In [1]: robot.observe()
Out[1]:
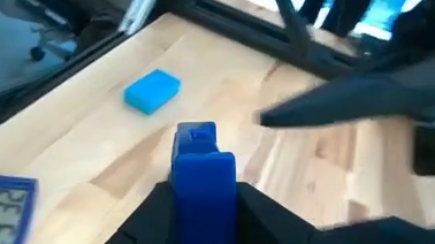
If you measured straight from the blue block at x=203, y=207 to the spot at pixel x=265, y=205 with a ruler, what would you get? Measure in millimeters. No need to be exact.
I'd say 15 millimeters.
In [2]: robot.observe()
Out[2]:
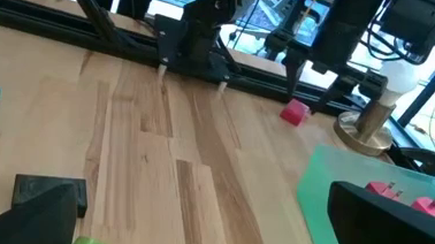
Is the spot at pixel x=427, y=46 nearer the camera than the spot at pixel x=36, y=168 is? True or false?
false
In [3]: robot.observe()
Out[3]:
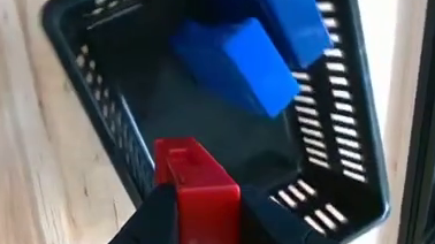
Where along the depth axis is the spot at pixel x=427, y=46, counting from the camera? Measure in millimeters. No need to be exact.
The camera is 250 millimeters from the spot at pixel x=427, y=46.
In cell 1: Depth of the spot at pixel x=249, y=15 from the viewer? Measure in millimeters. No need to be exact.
About 621 millimeters from the camera.
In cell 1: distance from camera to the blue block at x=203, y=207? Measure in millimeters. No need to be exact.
92 millimeters or so.
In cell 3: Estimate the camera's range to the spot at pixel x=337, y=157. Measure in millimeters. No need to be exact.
About 204 millimeters from the camera.
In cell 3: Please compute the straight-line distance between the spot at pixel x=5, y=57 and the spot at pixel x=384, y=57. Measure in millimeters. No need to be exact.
Close to 212 millimeters.
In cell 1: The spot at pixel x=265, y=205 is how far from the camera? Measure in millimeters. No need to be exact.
That's 90 millimeters.
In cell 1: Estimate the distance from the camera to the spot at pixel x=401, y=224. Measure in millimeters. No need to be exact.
The camera is 149 millimeters from the spot at pixel x=401, y=224.
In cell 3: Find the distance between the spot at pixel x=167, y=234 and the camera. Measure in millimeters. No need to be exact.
Roughly 71 millimeters.
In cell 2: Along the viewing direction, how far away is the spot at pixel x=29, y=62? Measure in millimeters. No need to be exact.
Maybe 476 millimeters.
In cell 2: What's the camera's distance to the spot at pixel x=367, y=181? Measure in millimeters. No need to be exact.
Close to 507 millimeters.
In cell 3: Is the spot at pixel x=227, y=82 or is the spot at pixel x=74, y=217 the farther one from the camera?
It would be the spot at pixel x=74, y=217.
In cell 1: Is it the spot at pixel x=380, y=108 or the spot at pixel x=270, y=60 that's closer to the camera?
The spot at pixel x=380, y=108.
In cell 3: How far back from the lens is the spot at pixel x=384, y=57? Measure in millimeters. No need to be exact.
It's roughly 241 millimeters from the lens.
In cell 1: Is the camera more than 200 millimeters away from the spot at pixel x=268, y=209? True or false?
false
